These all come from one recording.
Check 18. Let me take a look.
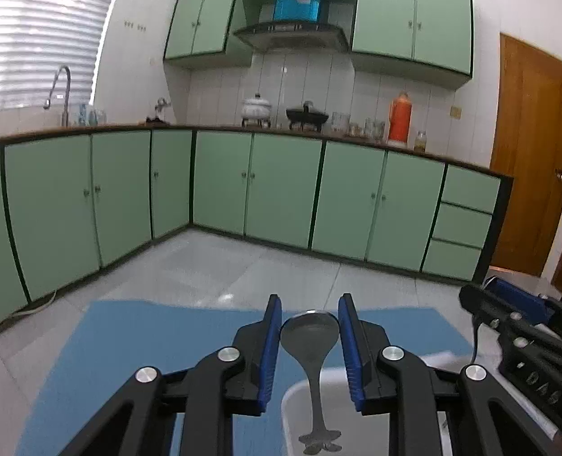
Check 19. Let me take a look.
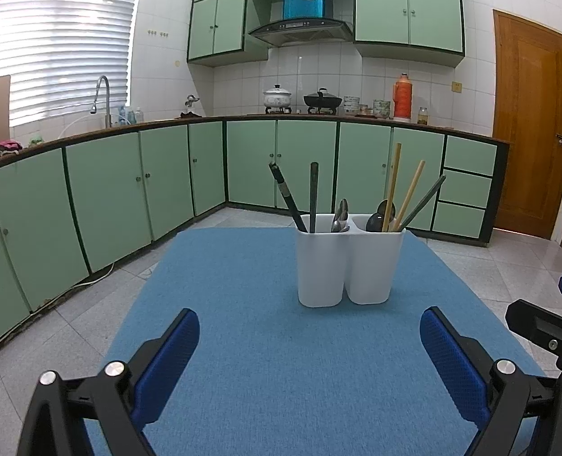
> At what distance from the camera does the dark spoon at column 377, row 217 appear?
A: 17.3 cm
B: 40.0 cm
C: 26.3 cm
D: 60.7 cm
B
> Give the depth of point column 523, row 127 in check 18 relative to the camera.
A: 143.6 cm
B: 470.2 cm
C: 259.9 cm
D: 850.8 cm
A
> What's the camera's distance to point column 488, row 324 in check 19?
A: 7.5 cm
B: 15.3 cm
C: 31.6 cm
C
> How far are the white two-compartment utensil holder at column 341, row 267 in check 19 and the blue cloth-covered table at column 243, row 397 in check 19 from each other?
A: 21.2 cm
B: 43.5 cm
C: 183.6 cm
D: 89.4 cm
A
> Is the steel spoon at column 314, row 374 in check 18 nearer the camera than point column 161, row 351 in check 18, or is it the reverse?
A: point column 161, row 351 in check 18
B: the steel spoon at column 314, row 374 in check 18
B
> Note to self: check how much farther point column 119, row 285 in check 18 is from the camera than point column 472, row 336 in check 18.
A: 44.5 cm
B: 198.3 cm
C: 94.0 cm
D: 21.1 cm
D
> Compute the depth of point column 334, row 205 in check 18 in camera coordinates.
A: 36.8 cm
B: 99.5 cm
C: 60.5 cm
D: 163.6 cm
D
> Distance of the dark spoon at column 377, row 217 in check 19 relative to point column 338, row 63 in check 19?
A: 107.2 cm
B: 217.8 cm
B
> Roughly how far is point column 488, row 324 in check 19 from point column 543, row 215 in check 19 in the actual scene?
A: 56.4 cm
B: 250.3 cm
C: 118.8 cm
B
